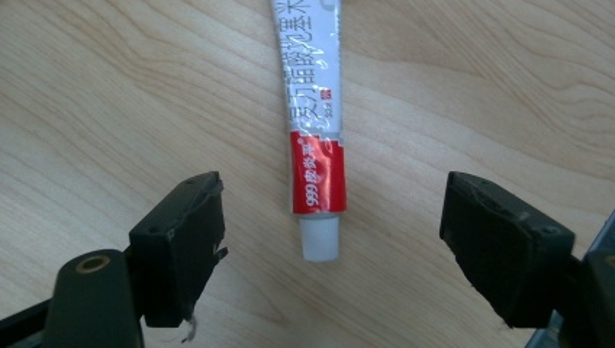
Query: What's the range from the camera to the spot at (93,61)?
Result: ~4.7 in
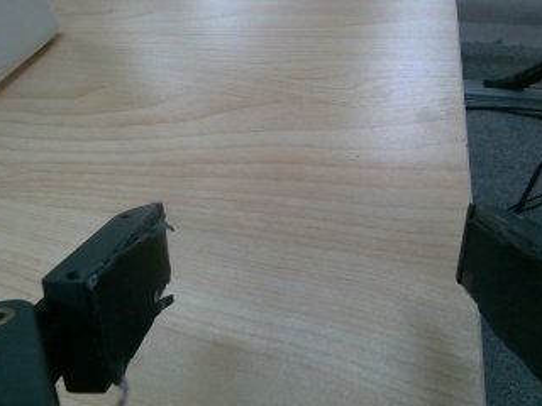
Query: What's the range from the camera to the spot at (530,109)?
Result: ~44.5 in
